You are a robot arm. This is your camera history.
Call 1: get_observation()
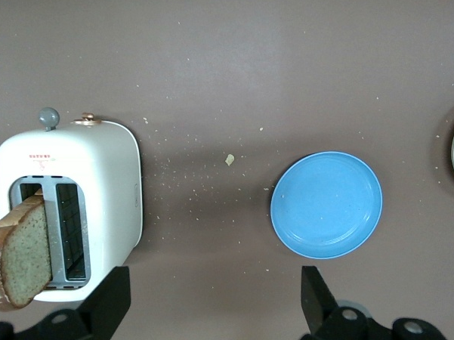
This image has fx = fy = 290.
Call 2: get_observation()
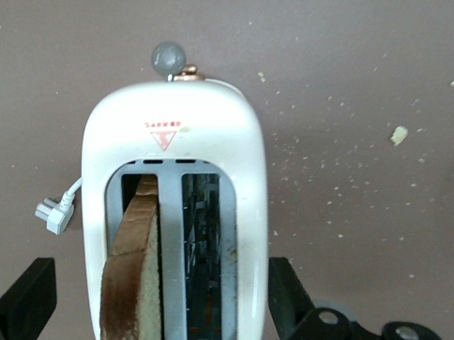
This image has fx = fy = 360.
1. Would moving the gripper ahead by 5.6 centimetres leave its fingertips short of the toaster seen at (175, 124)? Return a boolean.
true
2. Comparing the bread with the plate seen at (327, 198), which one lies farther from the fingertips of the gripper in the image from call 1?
the plate
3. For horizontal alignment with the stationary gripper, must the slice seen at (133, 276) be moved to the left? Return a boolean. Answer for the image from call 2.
false
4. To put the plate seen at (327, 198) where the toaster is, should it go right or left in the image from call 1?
left
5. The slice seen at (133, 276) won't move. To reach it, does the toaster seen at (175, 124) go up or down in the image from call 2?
down
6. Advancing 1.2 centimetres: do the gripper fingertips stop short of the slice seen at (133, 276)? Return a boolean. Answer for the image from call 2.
true
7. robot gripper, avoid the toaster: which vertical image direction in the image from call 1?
down
